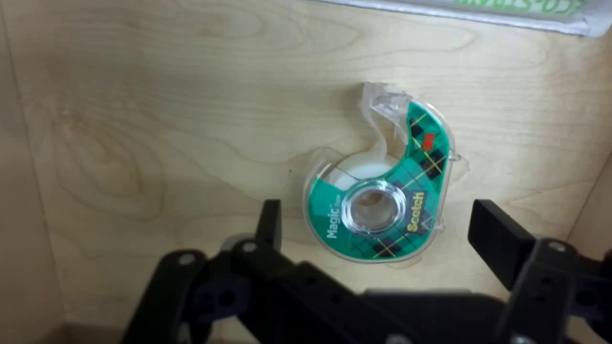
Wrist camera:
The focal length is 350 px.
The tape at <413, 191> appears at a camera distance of 0.178 metres.
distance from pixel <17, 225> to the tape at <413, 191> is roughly 0.224 metres
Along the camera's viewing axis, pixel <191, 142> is 0.192 metres out.
